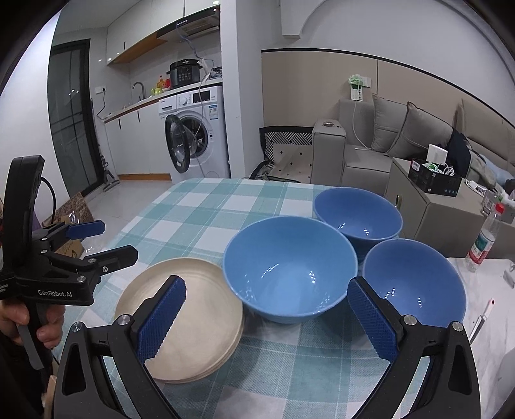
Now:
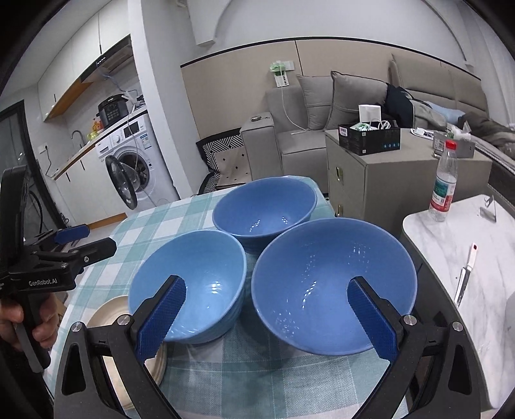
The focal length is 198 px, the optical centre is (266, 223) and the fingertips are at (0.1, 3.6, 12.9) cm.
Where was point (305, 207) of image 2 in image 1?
[391, 226]
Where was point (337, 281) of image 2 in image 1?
[405, 295]
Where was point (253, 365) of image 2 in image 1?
[326, 351]
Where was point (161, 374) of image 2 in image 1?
[233, 349]
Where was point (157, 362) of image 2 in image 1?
[233, 336]
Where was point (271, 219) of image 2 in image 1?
[354, 226]
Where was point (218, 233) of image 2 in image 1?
[326, 224]
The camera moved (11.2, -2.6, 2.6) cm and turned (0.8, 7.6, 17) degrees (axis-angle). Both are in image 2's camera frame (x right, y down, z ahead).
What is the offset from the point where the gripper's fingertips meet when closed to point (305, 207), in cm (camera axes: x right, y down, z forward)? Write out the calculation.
Same point in image 1: (391, 226)
Lens distortion: too large to triangulate
Depth ≈ 32.1 cm
Right of the camera = (x - centre x) · depth / focal length = (305 - 266) · 32.1 / 198 = 6.3 cm
Down from the camera = (y - centre y) · depth / focal length = (207 - 223) · 32.1 / 198 = -2.6 cm
Offset = (right, down, depth) - fingertips = (6.3, -2.6, 32.1) - (0.1, 3.6, 12.9) = (6.2, -6.2, 19.2) cm
Between the fingers? no
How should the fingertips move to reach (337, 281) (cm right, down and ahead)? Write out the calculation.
Same point in image 1: (405, 295)
Lens distortion: too large to triangulate
Depth ≈ 23.9 cm
Right of the camera ≈ 9.3 cm
Down from the camera ≈ 7.7 cm
Offset = (right, down, depth) - fingertips = (9.3, 7.7, 23.9) - (0.1, 3.6, 12.9) = (9.2, 4.1, 11.0) cm
Between the fingers? no
